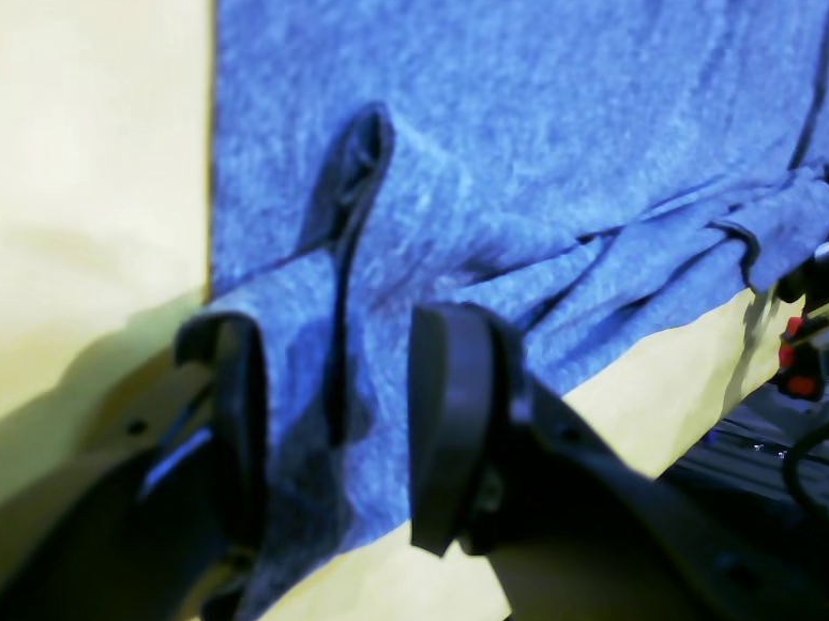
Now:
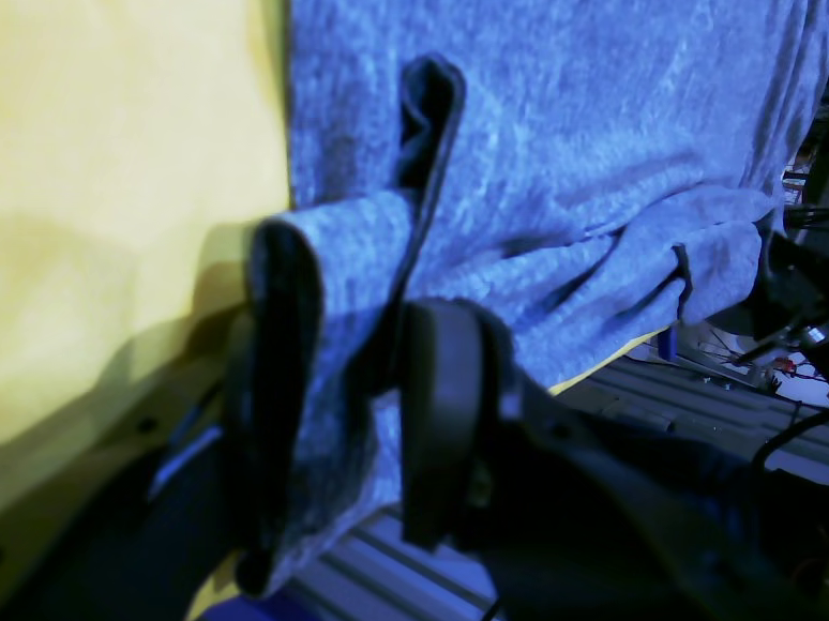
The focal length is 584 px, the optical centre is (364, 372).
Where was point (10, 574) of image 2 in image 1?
on the gripper
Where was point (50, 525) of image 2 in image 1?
on the gripper
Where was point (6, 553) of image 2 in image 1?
on the gripper
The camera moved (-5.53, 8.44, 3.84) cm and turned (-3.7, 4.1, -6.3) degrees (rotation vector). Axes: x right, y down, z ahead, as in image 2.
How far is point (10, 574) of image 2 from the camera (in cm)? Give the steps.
Same point in image 1: it moves with the camera, so can't triangulate
Estimated depth ≈ 5.7 cm
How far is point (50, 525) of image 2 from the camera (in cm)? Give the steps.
Same point in image 1: it moves with the camera, so can't triangulate
Estimated depth ≈ 6.4 cm
